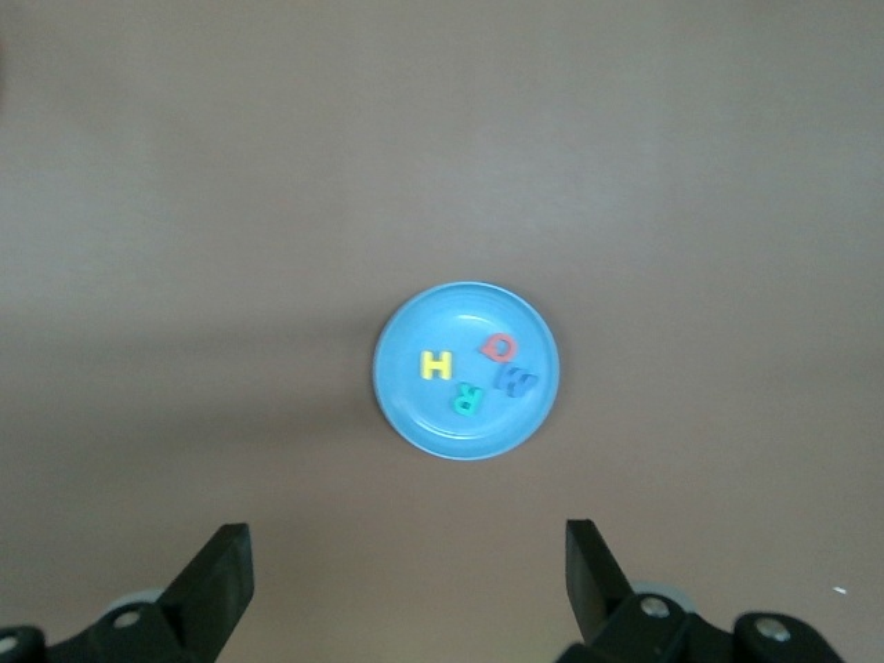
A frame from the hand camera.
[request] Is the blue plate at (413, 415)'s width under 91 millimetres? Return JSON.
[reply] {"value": false}
